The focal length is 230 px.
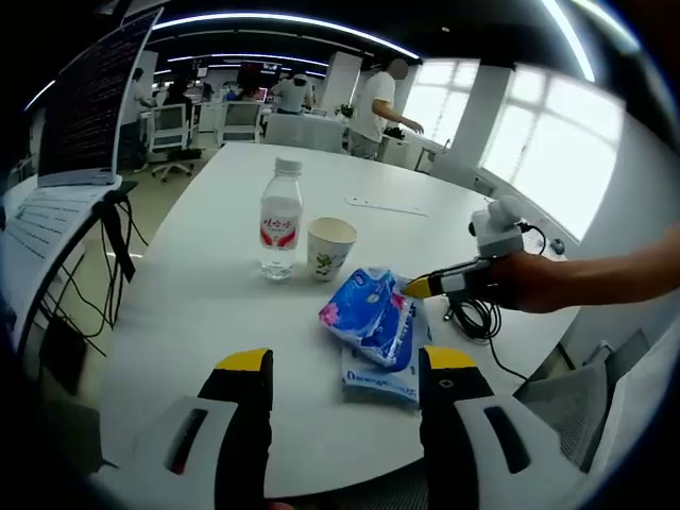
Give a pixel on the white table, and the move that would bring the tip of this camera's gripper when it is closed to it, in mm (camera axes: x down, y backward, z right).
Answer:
[191,308], offset (21, -111, -199)

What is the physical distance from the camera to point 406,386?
224 mm

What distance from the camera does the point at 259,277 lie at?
12.41 inches

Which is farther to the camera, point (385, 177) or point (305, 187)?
point (385, 177)

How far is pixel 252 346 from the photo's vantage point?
0.228 m

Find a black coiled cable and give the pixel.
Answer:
(473, 319)

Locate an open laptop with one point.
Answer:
(90, 105)

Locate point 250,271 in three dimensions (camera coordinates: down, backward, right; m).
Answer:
(0.027, -0.319, -0.147)

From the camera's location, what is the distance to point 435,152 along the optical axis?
2822 millimetres

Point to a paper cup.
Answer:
(329, 247)

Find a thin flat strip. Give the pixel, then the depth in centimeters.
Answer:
(388, 205), 67.0 centimeters

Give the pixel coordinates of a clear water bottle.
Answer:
(281, 217)

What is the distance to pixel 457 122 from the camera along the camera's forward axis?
9.202 ft

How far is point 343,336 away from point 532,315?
0.532 meters

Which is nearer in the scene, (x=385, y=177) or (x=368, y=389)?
(x=368, y=389)

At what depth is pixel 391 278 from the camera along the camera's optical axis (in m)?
0.319

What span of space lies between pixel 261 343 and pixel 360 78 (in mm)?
6542

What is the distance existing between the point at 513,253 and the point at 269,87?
352.4 cm

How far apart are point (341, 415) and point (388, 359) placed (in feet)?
0.280

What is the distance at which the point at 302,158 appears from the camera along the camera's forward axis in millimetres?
860

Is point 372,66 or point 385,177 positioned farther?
point 372,66

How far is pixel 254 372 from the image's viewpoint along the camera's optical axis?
82mm

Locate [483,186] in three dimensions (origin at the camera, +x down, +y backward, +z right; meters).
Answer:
(-0.817, -2.271, 1.664)
